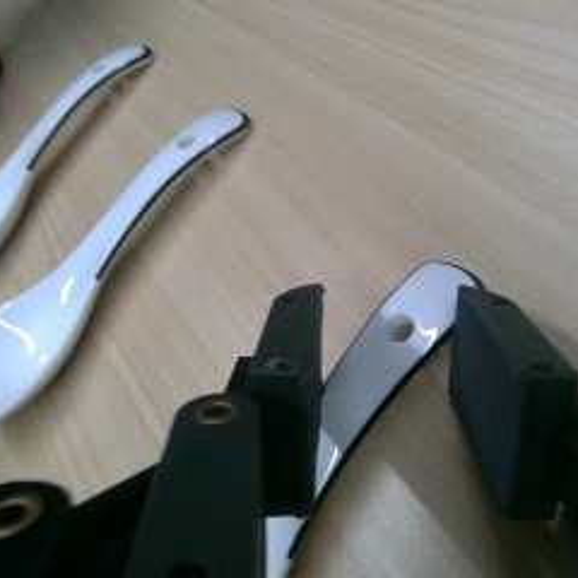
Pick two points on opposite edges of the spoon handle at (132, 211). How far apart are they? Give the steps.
Actual size ≈ 7.1 cm
Edges: (73, 273), (231, 112)
Size in the image = sqrt((231 - 73)^2 + (273 - 112)^2) = 226 px
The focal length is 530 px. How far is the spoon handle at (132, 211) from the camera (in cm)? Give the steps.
Distance from the camera = focal length * actual size / size in the image = 530 * 7.1 / 226 = 16.7 cm
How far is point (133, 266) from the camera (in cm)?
17.0
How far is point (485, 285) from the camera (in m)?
0.116
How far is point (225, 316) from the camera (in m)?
0.145
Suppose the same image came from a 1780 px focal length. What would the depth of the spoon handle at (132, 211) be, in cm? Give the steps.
Distance from the camera = focal length * actual size / size in the image = 1780 * 7.1 / 226 = 55.9 cm
